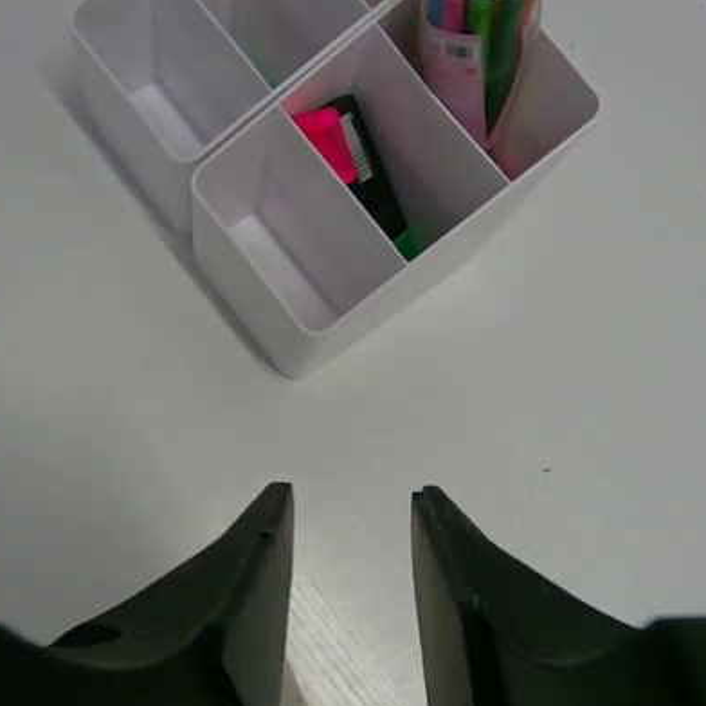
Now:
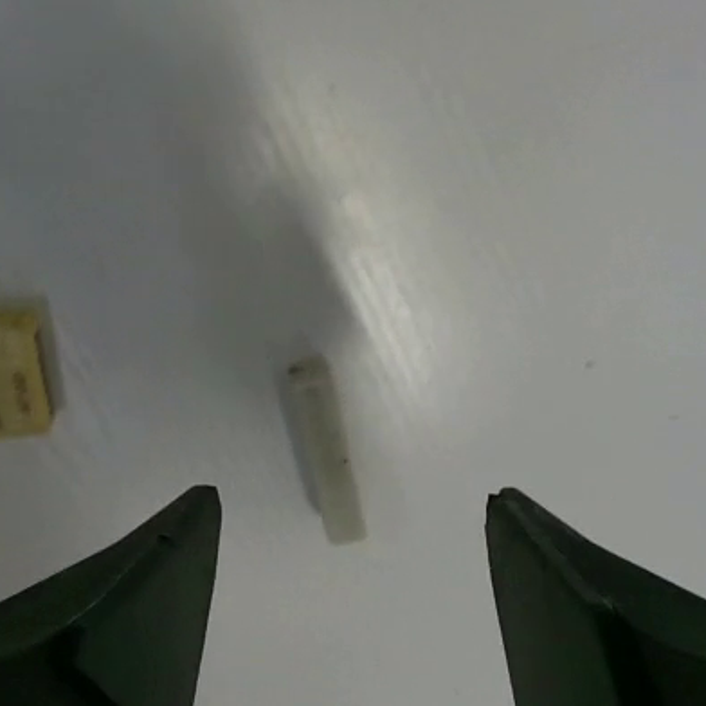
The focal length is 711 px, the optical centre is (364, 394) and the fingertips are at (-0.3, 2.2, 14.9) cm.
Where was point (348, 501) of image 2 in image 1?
out of view
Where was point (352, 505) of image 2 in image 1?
out of view
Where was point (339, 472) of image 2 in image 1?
out of view
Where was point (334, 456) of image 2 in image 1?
[292, 696]
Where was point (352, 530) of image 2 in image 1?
out of view
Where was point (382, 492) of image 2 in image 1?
out of view
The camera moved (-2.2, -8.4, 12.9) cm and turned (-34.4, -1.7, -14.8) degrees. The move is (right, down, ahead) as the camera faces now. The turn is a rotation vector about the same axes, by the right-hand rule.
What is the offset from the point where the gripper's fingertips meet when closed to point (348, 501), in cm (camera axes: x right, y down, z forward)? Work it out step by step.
In image 1: out of view, so can't triangulate
Estimated depth ~ 21.5 cm
Right of the camera = (x - centre x) * depth / focal length = (348 - 364) * 21.5 / 711 = -0.5 cm
Down from the camera = (y - centre y) * depth / focal length = (501 - 394) * 21.5 / 711 = 3.2 cm
Offset = (right, down, depth) - fingertips = (-0.5, 3.2, 21.5) - (-0.3, 2.2, 14.9) = (-0.2, 1.0, 6.6) cm
Between the fingers? no
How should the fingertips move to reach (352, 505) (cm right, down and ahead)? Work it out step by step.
In image 1: out of view, so can't triangulate
Estimated depth ~ 21.6 cm
Right of the camera = (x - centre x) * depth / focal length = (352 - 364) * 21.6 / 711 = -0.4 cm
Down from the camera = (y - centre y) * depth / focal length = (505 - 394) * 21.6 / 711 = 3.4 cm
Offset = (right, down, depth) - fingertips = (-0.4, 3.4, 21.6) - (-0.3, 2.2, 14.9) = (-0.1, 1.2, 6.7) cm
Between the fingers? no
